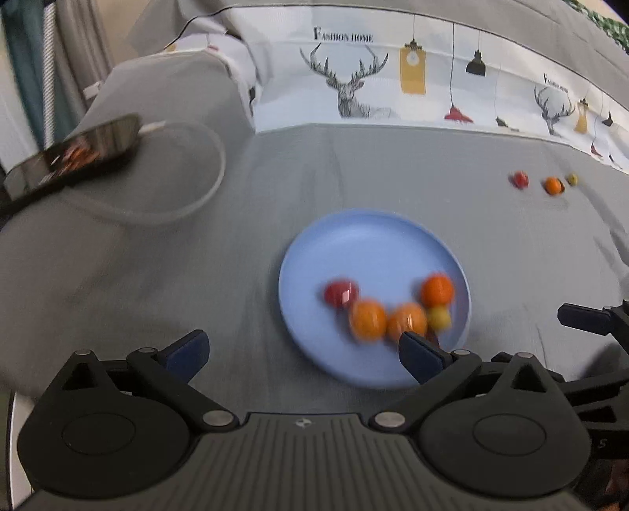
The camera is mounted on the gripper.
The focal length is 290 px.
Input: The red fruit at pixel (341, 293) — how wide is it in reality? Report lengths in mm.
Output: 35
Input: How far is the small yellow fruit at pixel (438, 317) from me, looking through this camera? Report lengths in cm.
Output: 26.4
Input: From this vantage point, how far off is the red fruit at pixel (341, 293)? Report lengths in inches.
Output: 10.8
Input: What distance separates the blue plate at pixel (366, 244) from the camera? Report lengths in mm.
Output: 330
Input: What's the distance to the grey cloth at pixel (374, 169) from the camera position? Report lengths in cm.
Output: 42.6
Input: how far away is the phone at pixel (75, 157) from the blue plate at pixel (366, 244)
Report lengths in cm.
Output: 30.9
